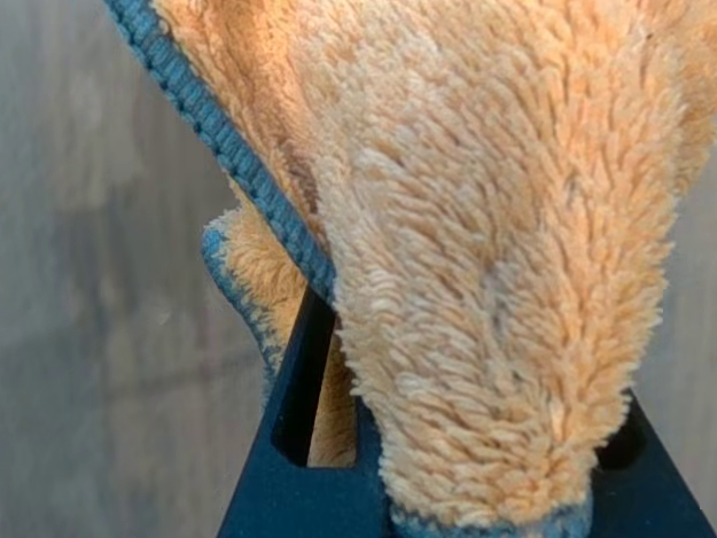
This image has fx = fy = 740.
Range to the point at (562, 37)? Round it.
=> Around 6 cm.
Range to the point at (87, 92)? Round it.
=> Around 26 cm.
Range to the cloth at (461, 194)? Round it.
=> Around 6 cm.
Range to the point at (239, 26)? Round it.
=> Around 8 cm.
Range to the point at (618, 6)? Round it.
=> Around 6 cm.
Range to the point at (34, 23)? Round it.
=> Around 25 cm.
